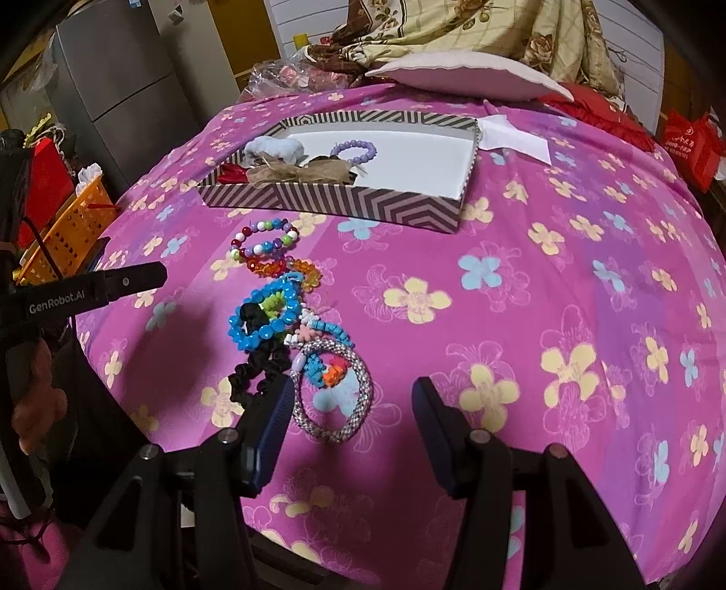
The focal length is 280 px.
<question>What's the range from the camera to the surface at (442,533)?
1) 6.6 cm 2) 10.8 cm 3) 4.1 cm</question>
<answer>2</answer>
<question>The surface at (132,238) closer than 20 cm to the lens?
1) Yes 2) No</question>
<answer>2</answer>
<question>What distance separates the surface at (442,533) from the surface at (132,238)?
1) 55.3 cm 2) 99.5 cm</question>
<answer>1</answer>
<question>How far is the surface at (538,372) located from the surface at (315,388)?
1) 14.5 cm 2) 20.7 cm</question>
<answer>1</answer>
<question>What's the camera depth reading for the surface at (430,322)?
1) 18.1 cm 2) 11.3 cm</question>
<answer>1</answer>
<question>Quick one: depth of the surface at (519,262)?
1) 5.8 cm 2) 10.5 cm 3) 3.2 cm 4) 19.0 cm</question>
<answer>4</answer>
<question>Depth reading at the surface at (538,372)?
1) 28.4 cm 2) 7.3 cm 3) 3.7 cm 4) 14.4 cm</question>
<answer>4</answer>
<question>Tell me which of the surface at (315,388) and the surface at (441,203) sits nearer to the lens.
1) the surface at (441,203) 2) the surface at (315,388)</question>
<answer>2</answer>
